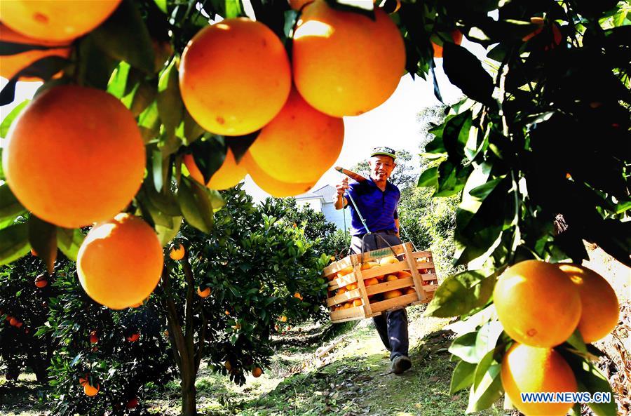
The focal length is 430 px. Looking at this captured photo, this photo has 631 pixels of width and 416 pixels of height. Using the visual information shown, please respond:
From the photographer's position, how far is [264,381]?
16.8 ft

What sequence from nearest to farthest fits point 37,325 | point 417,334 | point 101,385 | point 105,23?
1. point 105,23
2. point 101,385
3. point 417,334
4. point 37,325

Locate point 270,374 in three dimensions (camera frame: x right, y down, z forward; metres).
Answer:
(-0.57, 2.11, 5.41)

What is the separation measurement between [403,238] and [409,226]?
28 centimetres

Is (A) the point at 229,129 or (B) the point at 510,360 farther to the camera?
(B) the point at 510,360

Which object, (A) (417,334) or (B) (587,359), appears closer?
(B) (587,359)

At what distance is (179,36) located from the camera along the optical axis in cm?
47

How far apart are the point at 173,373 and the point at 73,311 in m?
1.18

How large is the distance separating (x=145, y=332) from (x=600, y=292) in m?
4.29

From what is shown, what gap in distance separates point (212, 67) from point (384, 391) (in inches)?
140

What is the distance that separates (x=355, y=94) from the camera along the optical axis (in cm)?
39

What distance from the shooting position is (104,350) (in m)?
3.84

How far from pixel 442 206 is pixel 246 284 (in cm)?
303

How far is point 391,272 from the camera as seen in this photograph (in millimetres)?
3357

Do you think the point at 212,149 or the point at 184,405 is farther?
the point at 184,405

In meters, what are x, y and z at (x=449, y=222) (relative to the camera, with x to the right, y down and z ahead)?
(1.76, 0.19, 5.62)

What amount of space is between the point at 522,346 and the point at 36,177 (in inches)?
20.5

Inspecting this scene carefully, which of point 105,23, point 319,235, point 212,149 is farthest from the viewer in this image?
point 319,235

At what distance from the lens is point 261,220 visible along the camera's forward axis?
4.49m

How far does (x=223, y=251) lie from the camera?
3879 mm

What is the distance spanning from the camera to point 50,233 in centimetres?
45

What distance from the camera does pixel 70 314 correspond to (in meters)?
3.76

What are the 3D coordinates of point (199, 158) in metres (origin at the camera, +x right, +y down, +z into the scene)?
(-0.13, -0.05, 0.46)
